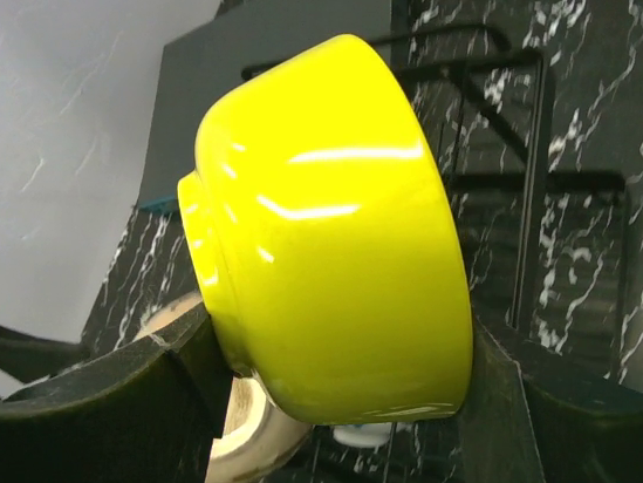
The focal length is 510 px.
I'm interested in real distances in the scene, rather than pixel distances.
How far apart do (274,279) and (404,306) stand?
0.089 feet

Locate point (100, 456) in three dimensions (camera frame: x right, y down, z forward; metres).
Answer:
(-0.031, 0.030, 0.073)

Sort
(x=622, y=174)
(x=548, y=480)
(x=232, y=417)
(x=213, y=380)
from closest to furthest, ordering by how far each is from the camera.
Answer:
(x=548, y=480) < (x=213, y=380) < (x=232, y=417) < (x=622, y=174)

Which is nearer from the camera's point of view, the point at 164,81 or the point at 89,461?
the point at 89,461

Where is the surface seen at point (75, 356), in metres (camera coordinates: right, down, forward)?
(-0.209, 0.099, 0.455)

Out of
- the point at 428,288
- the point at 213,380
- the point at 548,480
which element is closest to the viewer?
the point at 548,480

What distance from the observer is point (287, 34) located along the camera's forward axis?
68.0 cm

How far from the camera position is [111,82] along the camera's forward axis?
33.04 inches

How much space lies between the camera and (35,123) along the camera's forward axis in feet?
2.57

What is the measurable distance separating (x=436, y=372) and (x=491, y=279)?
0.38 m

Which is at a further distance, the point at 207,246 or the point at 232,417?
the point at 232,417

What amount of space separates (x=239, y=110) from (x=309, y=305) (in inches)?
1.87

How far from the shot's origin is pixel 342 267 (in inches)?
4.01

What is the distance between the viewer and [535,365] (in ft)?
0.28

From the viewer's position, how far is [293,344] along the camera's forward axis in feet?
0.35

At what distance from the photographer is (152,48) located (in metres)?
0.87

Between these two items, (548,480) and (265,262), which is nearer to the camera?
(548,480)

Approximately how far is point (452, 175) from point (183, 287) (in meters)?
0.43

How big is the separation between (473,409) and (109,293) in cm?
84.2

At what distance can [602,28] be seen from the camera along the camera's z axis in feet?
1.51

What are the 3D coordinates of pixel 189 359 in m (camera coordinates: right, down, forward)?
(-0.027, 0.024, 0.106)

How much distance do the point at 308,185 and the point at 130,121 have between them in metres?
0.86

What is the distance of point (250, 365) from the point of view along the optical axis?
12.4 cm
